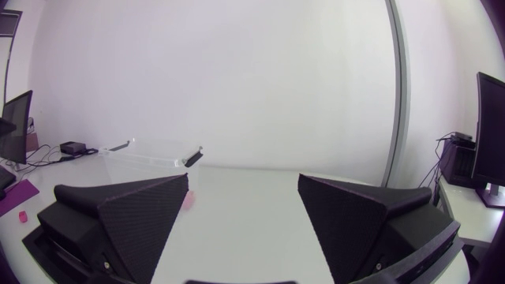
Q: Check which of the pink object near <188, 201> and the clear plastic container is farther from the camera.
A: pink object
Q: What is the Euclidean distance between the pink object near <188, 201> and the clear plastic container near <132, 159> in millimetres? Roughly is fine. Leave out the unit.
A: 203
